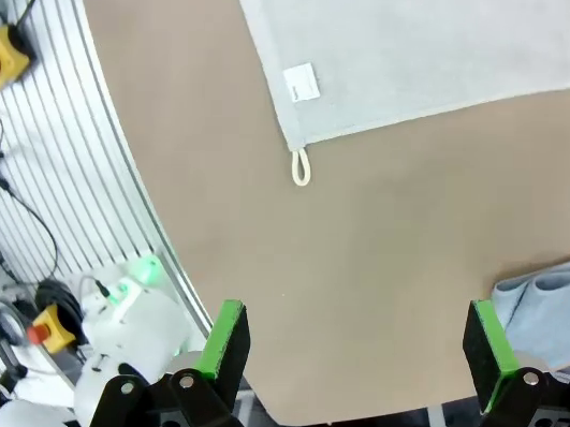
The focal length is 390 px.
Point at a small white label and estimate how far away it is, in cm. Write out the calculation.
Position in the image: (301, 81)
Endpoints: (287, 87), (315, 79)
Span in pixels = sqrt((315 - 287)**2 + (87 - 79)**2) = 29 px
Physical span ~ 2.6 cm
Depth = focal length * physical span / span in pixels = 390 * 2.6 / 29 = 35.0 cm
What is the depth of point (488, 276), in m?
0.433
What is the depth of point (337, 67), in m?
0.331
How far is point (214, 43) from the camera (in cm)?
31.9
